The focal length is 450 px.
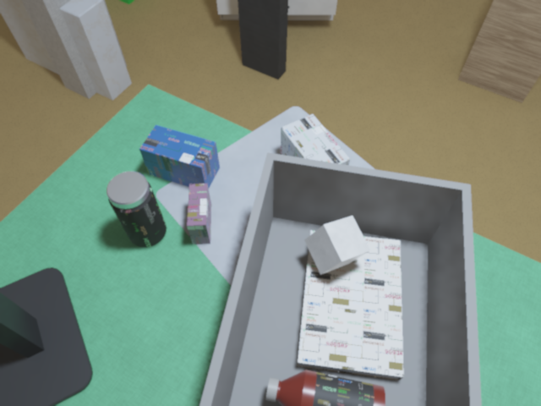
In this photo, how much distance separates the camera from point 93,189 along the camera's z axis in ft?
2.783

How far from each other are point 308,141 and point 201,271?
29.9 cm

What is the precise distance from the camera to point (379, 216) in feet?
2.422

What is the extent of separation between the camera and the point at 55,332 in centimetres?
68.9

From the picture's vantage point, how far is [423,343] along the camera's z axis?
2.246 ft

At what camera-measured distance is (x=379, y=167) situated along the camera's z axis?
1.840 m

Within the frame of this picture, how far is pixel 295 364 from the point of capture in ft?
2.192

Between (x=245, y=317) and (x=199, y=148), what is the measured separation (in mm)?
316

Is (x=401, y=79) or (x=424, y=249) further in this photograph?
(x=401, y=79)

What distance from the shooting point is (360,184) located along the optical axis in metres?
0.676

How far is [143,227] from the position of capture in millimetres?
721

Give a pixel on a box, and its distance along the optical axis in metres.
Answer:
[199, 214], 0.737 metres

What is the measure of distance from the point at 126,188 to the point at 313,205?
11.84 inches

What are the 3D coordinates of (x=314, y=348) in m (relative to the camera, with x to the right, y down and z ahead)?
(0.064, 0.215, 0.658)

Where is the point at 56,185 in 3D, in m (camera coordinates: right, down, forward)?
(-0.410, -0.033, 0.853)

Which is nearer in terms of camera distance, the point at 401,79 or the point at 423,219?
the point at 423,219

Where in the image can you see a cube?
(336, 244)

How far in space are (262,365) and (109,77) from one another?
1.675 m
